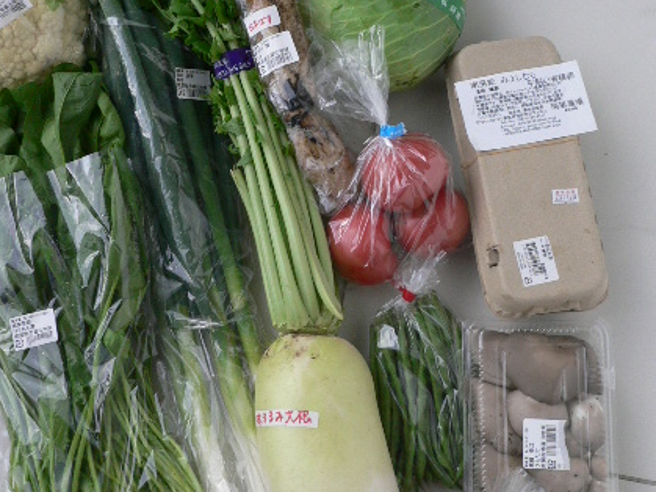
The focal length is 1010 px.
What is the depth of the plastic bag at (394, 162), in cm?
89.9
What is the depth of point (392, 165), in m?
0.859
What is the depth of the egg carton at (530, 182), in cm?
89.6
